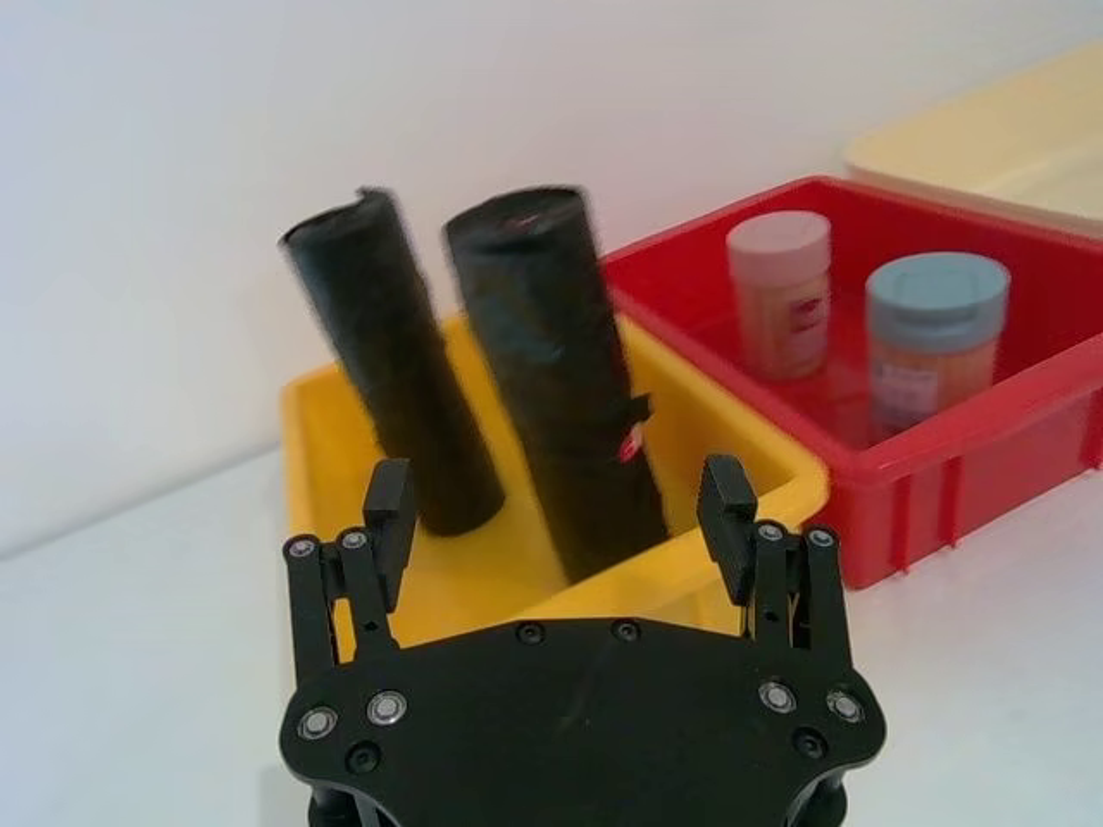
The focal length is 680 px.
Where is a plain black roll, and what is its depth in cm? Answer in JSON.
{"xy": [386, 362], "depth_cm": 27.6}
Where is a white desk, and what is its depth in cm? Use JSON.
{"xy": [140, 655], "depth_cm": 32.1}
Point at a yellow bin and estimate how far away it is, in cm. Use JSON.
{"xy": [309, 464], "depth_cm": 32.0}
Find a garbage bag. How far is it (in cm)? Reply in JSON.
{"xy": [554, 379], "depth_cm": 21.6}
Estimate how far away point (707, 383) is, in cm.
26.9
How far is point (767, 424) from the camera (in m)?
0.24
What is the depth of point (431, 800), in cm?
9.3
